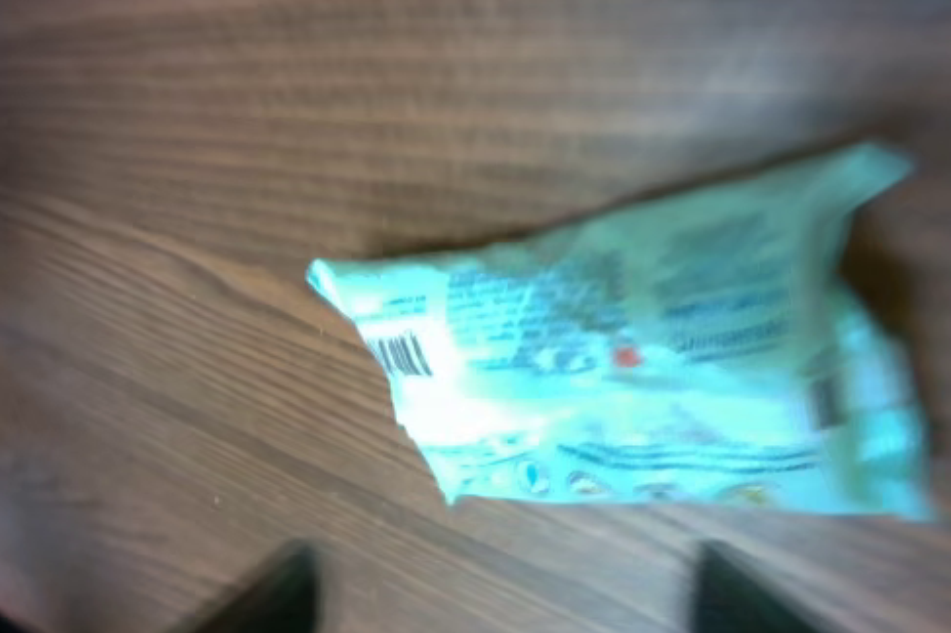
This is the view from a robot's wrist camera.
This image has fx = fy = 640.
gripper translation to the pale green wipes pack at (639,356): 3 centimeters right, 2 centimeters up and 4 centimeters forward
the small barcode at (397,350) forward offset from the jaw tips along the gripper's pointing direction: 7 centimeters
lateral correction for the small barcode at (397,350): left
